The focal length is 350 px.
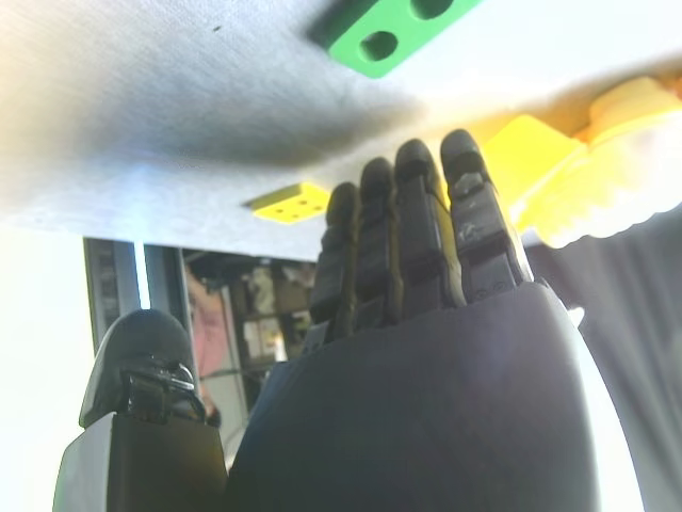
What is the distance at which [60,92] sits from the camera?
11.0cm

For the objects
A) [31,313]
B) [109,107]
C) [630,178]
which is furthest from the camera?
[31,313]

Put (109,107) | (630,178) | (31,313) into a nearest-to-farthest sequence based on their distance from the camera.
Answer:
(109,107), (630,178), (31,313)

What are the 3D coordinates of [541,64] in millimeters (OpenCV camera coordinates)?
(76, -89, 149)

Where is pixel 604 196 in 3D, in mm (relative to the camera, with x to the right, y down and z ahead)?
(142, -45, 208)

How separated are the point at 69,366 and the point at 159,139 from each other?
375 mm

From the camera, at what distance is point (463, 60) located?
13.7 cm

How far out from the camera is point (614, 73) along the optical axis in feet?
0.54

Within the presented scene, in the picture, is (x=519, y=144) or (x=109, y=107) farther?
(x=519, y=144)

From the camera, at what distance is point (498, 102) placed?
172 mm

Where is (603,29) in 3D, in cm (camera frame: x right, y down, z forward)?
(9.4, -9.6, 13.5)

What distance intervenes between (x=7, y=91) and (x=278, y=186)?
0.12m

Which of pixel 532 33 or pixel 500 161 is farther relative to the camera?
pixel 500 161

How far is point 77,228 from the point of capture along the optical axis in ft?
0.68

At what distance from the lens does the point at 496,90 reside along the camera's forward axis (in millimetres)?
161

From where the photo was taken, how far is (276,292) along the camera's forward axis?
114.7 cm

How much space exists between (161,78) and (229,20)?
3.3cm

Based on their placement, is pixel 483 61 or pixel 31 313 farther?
pixel 31 313

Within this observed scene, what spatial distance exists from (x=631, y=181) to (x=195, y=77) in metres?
0.20

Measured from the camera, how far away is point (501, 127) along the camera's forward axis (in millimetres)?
195

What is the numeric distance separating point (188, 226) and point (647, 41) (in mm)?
269

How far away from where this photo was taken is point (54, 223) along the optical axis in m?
0.20
